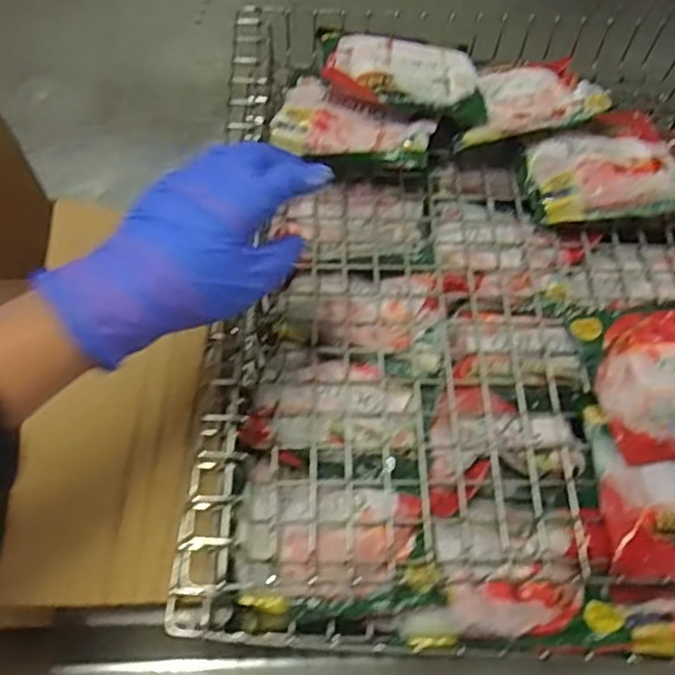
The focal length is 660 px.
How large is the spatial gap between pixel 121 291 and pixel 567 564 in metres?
0.320

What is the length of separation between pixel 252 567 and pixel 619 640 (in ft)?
0.754

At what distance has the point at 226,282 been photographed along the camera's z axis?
349 mm

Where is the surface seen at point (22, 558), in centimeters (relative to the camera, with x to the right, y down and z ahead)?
(-18.5, 13.0, 38.6)

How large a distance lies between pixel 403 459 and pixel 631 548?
15.4cm

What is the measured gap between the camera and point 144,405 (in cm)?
45.0

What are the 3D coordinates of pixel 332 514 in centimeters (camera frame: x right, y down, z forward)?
(-0.3, 11.9, 44.1)

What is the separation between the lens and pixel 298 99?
57.6 centimetres

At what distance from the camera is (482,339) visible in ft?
1.698

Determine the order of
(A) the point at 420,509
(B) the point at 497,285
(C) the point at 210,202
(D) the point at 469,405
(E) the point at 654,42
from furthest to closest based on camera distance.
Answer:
(E) the point at 654,42, (B) the point at 497,285, (D) the point at 469,405, (A) the point at 420,509, (C) the point at 210,202

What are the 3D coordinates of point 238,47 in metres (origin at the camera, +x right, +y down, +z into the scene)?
(-0.088, -0.257, 0.580)

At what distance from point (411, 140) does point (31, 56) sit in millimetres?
515

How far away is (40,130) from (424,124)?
0.399 metres

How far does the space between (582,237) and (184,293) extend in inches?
14.47

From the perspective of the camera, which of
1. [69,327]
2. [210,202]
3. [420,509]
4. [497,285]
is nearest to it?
[69,327]

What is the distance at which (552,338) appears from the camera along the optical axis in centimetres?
51.0

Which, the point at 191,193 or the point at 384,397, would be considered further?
the point at 384,397

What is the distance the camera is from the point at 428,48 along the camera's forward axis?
0.611m

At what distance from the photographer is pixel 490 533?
1.447 feet

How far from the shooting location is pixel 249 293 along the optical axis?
0.362 m

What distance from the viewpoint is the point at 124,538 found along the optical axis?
0.408m

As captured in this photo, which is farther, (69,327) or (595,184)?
(595,184)

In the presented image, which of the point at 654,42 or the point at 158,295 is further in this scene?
the point at 654,42
